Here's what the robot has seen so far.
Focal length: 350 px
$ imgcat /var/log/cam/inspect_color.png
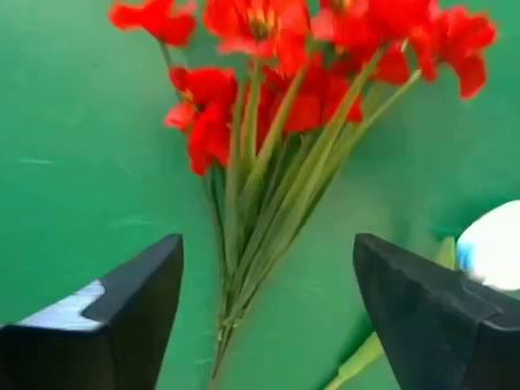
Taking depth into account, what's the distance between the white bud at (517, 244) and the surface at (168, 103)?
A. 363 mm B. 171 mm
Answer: B
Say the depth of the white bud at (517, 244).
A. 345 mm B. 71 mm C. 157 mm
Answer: C
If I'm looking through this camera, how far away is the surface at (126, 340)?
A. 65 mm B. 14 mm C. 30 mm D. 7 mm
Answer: A
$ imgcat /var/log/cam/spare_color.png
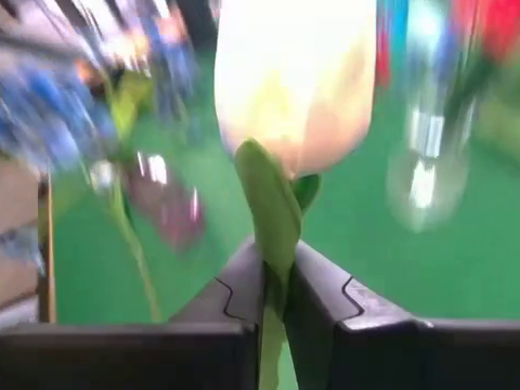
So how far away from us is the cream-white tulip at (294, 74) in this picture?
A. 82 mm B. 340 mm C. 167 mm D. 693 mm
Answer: A
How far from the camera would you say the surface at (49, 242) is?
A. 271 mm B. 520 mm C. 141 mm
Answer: B
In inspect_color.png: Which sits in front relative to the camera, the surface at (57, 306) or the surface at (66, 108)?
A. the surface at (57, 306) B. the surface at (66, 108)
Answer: A
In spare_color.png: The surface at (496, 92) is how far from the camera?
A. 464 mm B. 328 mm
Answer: A
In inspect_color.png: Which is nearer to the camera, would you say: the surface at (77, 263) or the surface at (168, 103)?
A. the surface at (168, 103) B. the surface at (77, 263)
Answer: A
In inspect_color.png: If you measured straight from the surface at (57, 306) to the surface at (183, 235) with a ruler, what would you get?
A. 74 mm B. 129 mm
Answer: B
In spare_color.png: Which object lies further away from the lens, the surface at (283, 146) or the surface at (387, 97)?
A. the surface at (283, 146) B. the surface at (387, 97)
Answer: B
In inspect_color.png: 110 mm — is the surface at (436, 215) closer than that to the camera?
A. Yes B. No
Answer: B
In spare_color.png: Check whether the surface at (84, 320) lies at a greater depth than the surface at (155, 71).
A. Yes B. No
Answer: B
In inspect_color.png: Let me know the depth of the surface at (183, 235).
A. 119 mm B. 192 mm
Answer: B
